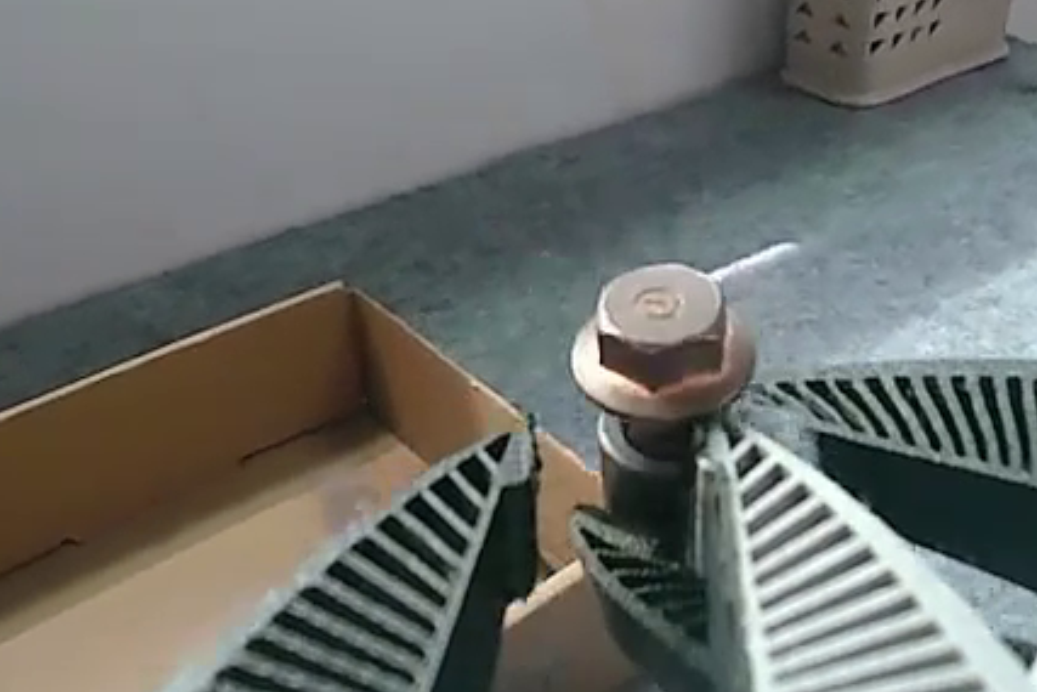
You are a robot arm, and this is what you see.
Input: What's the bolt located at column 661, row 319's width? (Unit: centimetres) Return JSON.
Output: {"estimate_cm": 1.5}
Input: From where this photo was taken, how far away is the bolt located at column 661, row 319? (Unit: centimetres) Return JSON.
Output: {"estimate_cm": 12.5}
